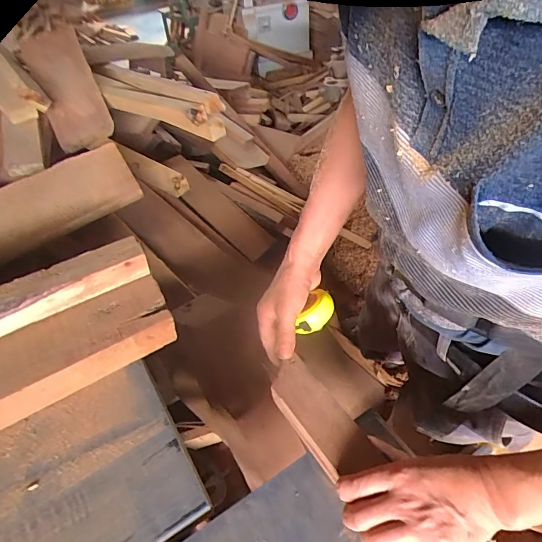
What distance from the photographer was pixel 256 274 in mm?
1220

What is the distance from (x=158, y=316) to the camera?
58.0cm

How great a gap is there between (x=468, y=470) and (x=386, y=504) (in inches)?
3.30

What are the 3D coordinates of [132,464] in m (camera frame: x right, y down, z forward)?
(-0.169, 0.236, 0.486)

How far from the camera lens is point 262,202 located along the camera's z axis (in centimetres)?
152.7

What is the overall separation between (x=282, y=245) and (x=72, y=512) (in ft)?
3.462

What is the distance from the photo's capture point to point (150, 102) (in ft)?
4.492

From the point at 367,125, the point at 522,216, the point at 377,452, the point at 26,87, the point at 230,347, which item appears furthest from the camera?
the point at 26,87

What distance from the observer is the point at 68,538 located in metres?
0.433

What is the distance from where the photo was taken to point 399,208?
0.349m

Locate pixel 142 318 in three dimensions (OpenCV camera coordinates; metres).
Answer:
(-0.187, 0.070, 0.583)

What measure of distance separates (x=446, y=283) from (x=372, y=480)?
20.9 cm

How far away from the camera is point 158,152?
1.389 meters

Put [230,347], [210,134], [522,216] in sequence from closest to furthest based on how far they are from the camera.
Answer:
[522,216]
[230,347]
[210,134]

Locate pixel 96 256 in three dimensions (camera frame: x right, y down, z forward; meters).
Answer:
(-0.271, -0.023, 0.618)

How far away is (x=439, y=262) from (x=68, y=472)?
487 mm

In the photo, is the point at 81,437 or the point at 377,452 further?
the point at 81,437

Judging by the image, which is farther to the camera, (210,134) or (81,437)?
(210,134)

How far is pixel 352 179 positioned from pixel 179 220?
2.429 feet

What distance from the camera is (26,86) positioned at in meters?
1.168

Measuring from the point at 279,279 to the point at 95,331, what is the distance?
0.275 meters

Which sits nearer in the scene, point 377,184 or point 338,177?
point 377,184

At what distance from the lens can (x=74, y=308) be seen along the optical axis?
0.605 metres
